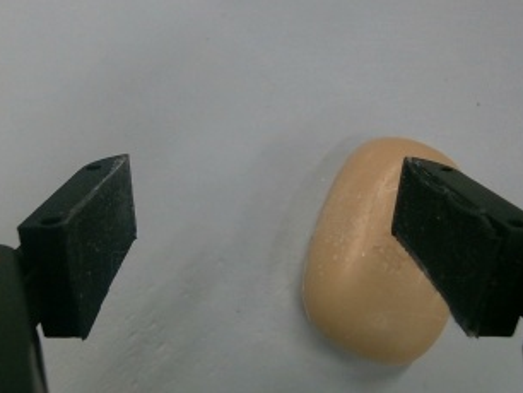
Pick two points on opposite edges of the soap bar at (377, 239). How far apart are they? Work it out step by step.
Physical size ≈ 8.9 cm
Opposite edges: (373, 359), (381, 138)
Apparent size = √((381 - 373)² + (359 - 138)²) = 221 px
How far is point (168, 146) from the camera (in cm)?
17.8
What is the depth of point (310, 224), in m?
0.167
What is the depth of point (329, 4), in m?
0.211
